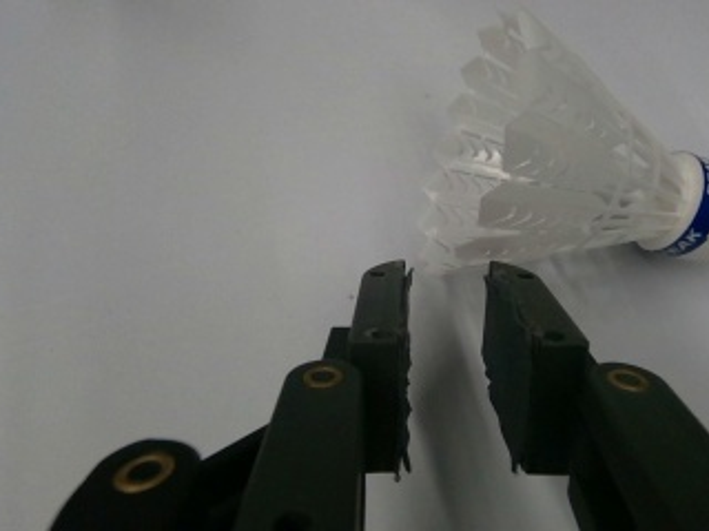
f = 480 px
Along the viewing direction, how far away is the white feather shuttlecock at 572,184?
8.4 cm.
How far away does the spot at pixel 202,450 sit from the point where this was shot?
12.1 cm.
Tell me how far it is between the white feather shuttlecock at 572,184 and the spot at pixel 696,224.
2.9 cm.
